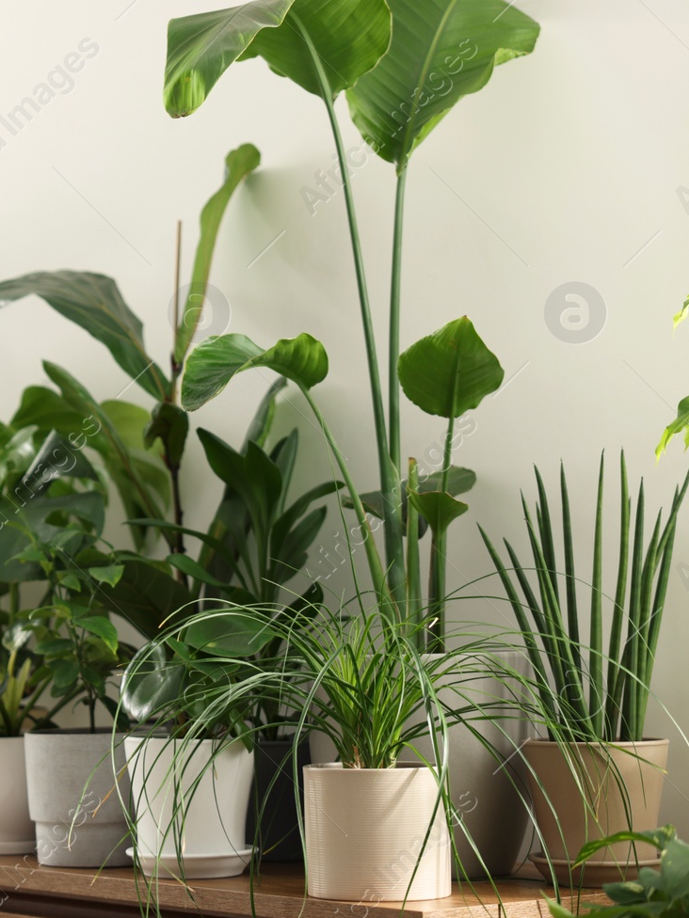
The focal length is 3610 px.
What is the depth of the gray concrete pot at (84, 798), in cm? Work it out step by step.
Endpoints: (77, 728), (77, 867)
Real span ≈ 15.9 cm
Apparent span = 867 - 728 = 139 px
Depth = focal length × real span / apparent span = 3610 × 15.9 / 139 = 412.9 cm
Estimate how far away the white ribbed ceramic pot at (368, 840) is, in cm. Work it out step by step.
Endpoints: (304, 832), (448, 832)
Real span ≈ 15.5 cm
Apparent span = 448 - 304 = 144 px
Depth = focal length × real span / apparent span = 3610 × 15.5 / 144 = 388.6 cm
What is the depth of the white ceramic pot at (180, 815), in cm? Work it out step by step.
Endpoints: (189, 739), (189, 878)
Real span ≈ 15.4 cm
Apparent span = 878 - 739 = 139 px
Depth = focal length × real span / apparent span = 3610 × 15.4 / 139 = 400.0 cm
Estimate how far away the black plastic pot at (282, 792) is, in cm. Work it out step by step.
Endpoints: (283, 737), (273, 862)
Real span ≈ 14.3 cm
Apparent span = √((283 - 273)² + (862 - 737)²) = 125 px
Depth = focal length × real span / apparent span = 3610 × 14.3 / 125 = 413.0 cm
